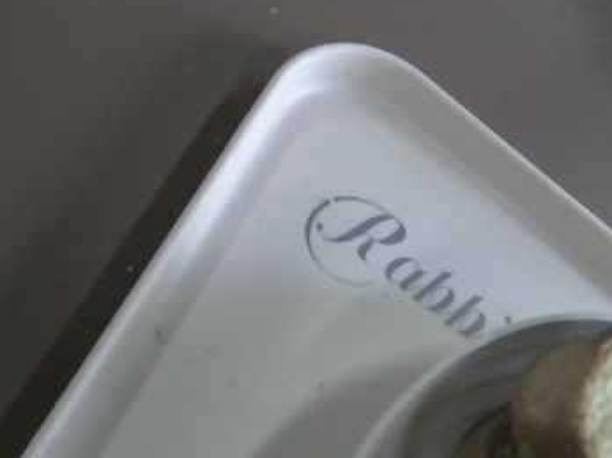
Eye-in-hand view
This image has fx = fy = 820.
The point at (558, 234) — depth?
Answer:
25.4 cm
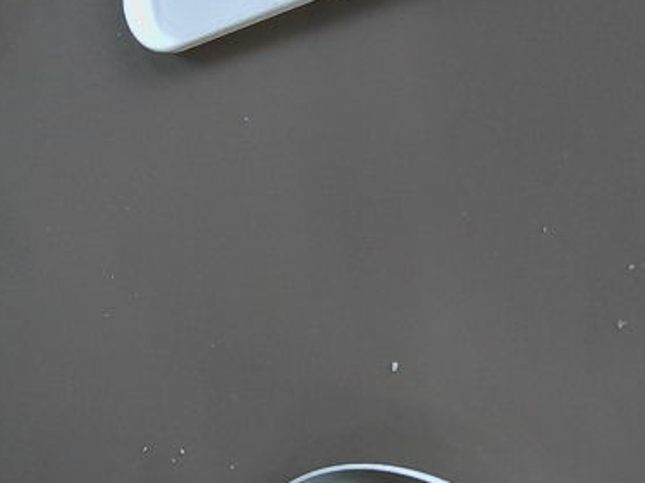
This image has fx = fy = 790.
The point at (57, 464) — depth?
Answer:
48.6 cm
